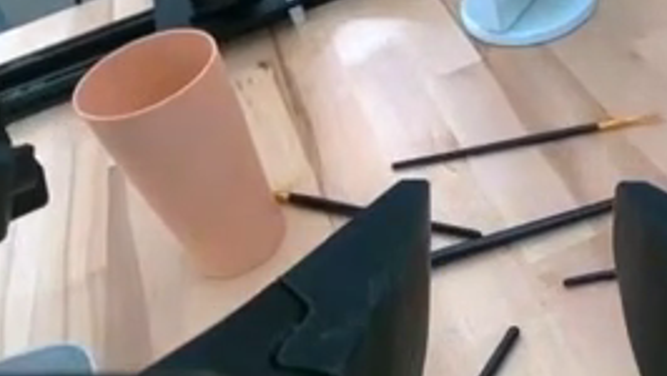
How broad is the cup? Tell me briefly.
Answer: My estimate is 6.5 cm.
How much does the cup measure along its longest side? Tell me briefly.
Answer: 14.2 cm, roughly.
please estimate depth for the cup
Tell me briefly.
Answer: The cup sits about 41.9 cm away.
